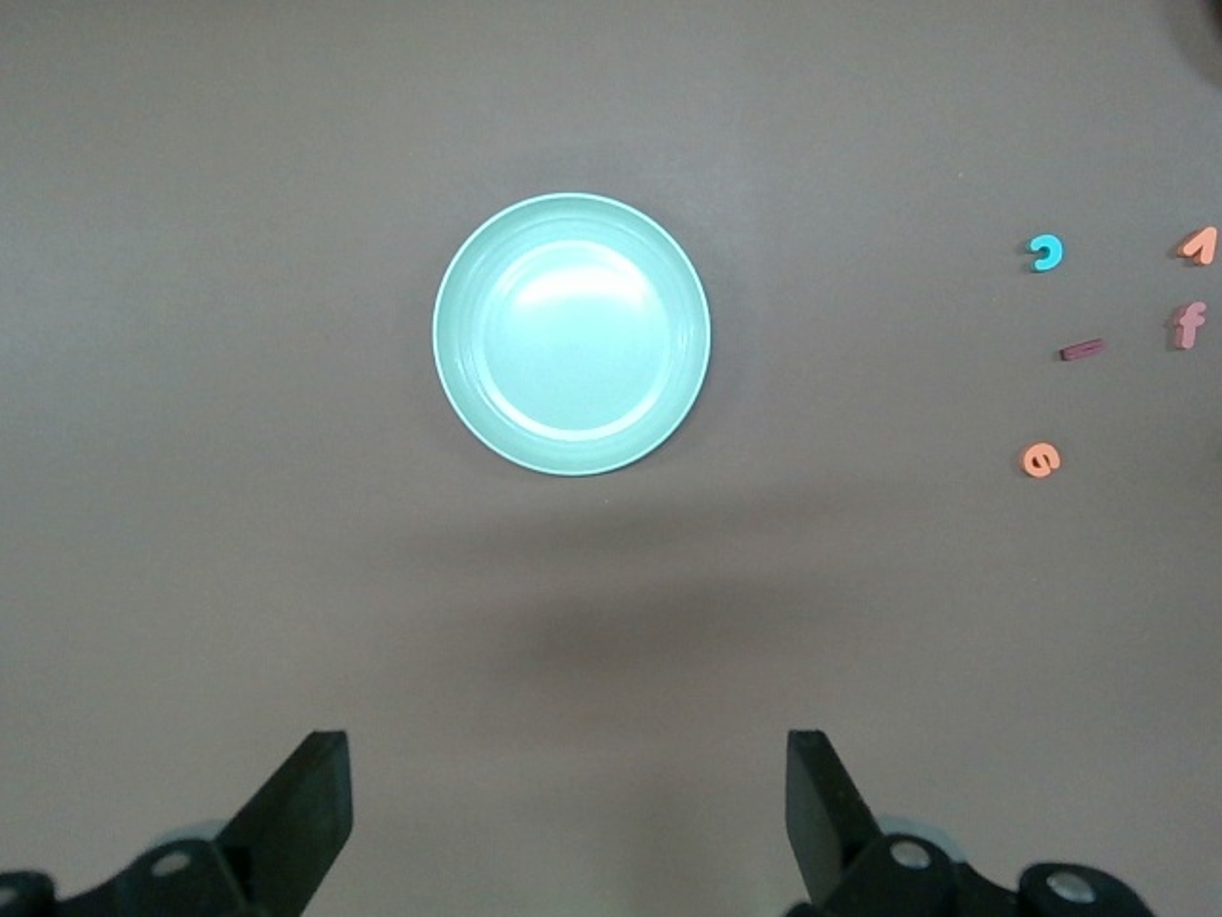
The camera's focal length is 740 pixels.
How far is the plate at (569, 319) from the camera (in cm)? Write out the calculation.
Actual size ≈ 19.6 cm
Opposite edges: (571, 193), (571, 474)
Size in pixels = 474 - 193 = 281 px
Depth = focal length × actual size / size in pixels = 740 × 19.6 / 281 = 51.6 cm
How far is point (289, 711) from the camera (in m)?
0.60
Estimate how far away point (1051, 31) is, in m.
0.51
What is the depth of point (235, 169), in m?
0.53
